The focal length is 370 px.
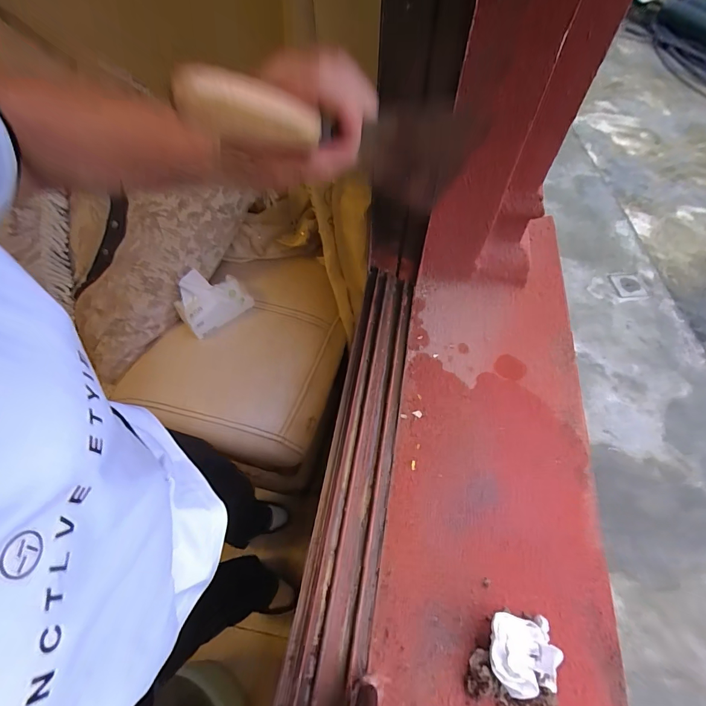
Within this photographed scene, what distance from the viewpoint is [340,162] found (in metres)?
0.231

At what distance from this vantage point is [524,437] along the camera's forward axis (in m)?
0.497

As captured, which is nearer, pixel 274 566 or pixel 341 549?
pixel 341 549

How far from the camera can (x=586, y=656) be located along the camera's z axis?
0.374 m

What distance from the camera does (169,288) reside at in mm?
848

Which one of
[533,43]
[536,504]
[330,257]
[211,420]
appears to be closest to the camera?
[533,43]

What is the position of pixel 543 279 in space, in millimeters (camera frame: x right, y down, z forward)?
(322, -124, 626)

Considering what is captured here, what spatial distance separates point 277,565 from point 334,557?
772 millimetres

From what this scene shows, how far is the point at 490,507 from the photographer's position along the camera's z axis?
45.3 centimetres

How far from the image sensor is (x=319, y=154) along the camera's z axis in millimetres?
230

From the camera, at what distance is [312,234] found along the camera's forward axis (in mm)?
965

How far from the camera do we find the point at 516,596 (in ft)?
1.312

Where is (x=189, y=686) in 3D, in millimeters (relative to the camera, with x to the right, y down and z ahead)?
(-394, 807, 896)

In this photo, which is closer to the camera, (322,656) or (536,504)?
(322,656)

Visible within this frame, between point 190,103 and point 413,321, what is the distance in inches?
16.97

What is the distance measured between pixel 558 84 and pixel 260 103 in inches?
14.37

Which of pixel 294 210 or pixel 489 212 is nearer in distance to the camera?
pixel 489 212

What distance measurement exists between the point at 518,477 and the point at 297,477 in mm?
592

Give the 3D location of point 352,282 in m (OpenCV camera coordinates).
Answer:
(-0.001, -0.183, 0.956)

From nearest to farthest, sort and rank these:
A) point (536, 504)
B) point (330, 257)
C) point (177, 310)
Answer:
1. point (536, 504)
2. point (177, 310)
3. point (330, 257)

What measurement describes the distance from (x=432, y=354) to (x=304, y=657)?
390 millimetres

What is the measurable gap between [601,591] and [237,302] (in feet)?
2.658

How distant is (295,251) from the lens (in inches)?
38.69
